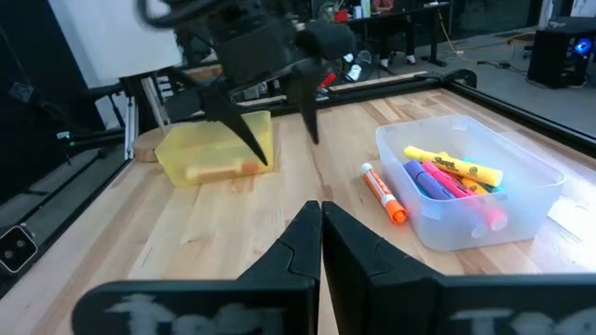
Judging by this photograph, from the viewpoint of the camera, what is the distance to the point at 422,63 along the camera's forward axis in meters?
4.271

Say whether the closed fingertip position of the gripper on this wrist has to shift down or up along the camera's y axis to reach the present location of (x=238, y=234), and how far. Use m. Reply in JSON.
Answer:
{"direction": "down", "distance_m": 0.061}

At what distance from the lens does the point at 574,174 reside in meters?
0.368

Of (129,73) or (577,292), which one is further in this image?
(129,73)

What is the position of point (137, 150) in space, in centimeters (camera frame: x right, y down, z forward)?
(-33.3, -3.8, 62.8)

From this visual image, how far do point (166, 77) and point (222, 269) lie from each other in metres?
0.495

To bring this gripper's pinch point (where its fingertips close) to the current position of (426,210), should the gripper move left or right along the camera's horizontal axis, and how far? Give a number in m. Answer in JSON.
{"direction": "right", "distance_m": 0.104}

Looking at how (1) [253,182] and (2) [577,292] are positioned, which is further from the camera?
(1) [253,182]

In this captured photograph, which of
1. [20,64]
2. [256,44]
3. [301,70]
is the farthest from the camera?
[20,64]

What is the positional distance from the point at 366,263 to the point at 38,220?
2881 mm

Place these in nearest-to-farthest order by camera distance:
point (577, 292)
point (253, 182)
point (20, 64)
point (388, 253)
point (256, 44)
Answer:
point (577, 292), point (388, 253), point (256, 44), point (253, 182), point (20, 64)

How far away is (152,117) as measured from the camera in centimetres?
71.5

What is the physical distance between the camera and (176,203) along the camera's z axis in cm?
45.5

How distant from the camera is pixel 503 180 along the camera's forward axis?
33.8 cm

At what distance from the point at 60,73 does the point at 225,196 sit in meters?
3.323

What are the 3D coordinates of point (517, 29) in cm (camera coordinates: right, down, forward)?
(355.9, -225.5, 486.8)

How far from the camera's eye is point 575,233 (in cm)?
28.8

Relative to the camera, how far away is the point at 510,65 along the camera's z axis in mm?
3624

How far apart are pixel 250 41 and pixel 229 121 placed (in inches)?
3.16

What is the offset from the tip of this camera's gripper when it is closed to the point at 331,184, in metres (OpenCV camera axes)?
(0.037, 0.005, 0.322)

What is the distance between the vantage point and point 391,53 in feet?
14.214

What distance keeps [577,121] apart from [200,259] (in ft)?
9.536

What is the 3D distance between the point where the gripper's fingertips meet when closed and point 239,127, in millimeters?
203

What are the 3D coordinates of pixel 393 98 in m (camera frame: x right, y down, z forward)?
(0.234, -0.172, 0.740)

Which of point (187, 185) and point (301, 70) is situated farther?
point (187, 185)

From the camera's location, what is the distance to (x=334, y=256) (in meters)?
0.084

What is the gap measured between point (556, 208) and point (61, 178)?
3.537 metres
